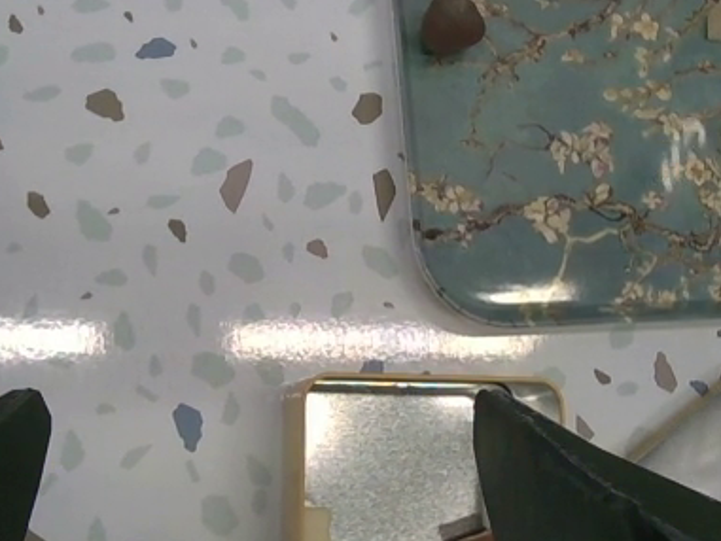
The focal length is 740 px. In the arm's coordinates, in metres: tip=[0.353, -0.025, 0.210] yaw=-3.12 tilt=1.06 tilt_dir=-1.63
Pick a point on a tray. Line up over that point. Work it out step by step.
Tray: at (608, 161)
Where the gripper would land: (214, 424)
Offset right in the picture ≈ 0.203 m
Offset up in the picture ≈ 0.137 m
Picture right, in the arm's axes = (cos(yaw), sin(yaw)) = (cos(-3.12), sin(-3.12)) = (-1.000, -0.022)
Picture up, in the arm's axes = (-sin(yaw), cos(yaw)) = (0.022, -1.000)
Move = offset right × picture right + offset up × picture up = 0.203 × (-1.000, -0.022) + 0.137 × (0.022, -1.000) = (-0.200, -0.141) m
Target = tip + move = (0.353, -0.025) + (-0.200, -0.141) = (0.153, -0.166) m
Distance to move = √((-0.200)² + (-0.141)²) = 0.245 m
Already lined up (within 0.02 m)? 0.245 ≥ 0.02, so no
